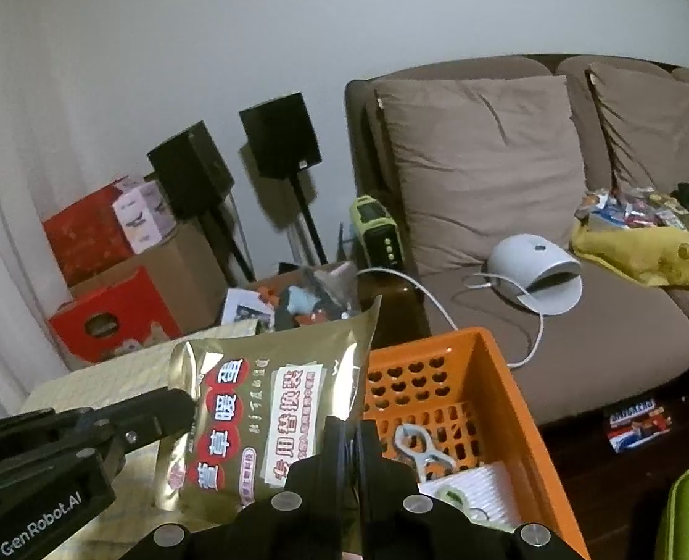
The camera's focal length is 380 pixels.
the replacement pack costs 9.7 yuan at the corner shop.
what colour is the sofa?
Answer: the sofa is a brownish taupe.
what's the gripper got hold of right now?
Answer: a shiny gold packet
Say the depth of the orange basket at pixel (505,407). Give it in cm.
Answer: Roughly 29.6cm
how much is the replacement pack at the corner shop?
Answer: it costs 9.7 yuan.
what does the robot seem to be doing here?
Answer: it seems to be picking up or moving a packaged item near a basket.
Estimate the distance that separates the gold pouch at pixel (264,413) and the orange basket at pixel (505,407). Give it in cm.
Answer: Roughly 24.1cm
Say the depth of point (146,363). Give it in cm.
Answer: Roughly 54.4cm
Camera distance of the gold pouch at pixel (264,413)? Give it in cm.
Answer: Roughly 13.7cm
